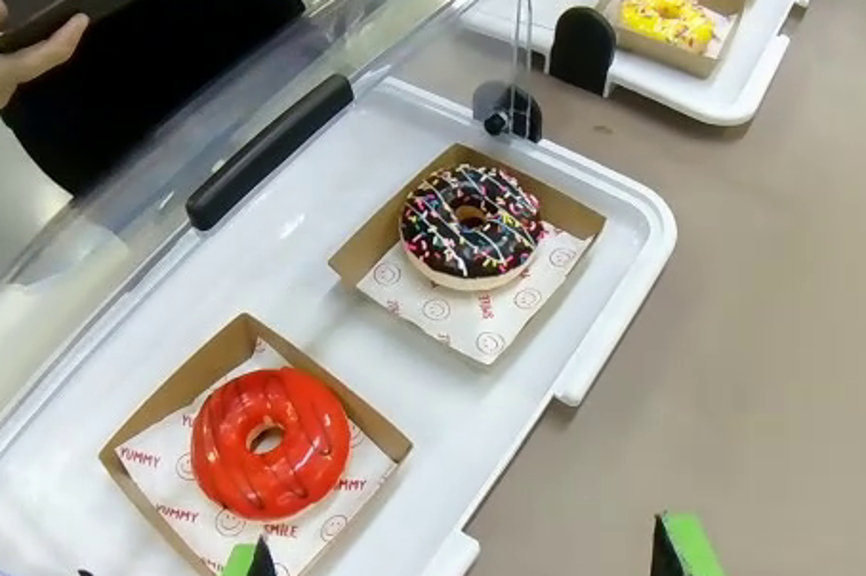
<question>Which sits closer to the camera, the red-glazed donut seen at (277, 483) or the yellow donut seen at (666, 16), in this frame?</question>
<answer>the red-glazed donut</answer>
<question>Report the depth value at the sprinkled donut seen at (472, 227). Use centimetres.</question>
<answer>44.6 cm</answer>
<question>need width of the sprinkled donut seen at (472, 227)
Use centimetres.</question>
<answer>9.0 cm</answer>
